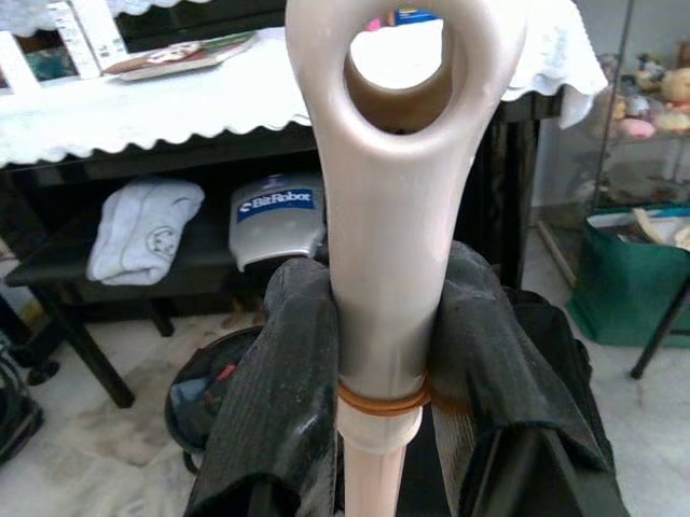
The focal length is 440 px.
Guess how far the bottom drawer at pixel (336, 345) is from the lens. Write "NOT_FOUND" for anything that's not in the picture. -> NOT_FOUND
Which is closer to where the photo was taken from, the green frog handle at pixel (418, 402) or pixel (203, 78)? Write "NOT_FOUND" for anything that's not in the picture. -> NOT_FOUND
Work out which of pixel (414, 405) and pixel (308, 207) is closer to the camera. -> Pixel (414, 405).
Compare the depth of pixel (126, 79) and pixel (647, 117); which is closer to the camera? -> Pixel (126, 79).
Which one's nearer, pixel (92, 456) or the cream handle at pixel (394, 215)? Write "NOT_FOUND" for anything that's not in the picture. -> The cream handle at pixel (394, 215).
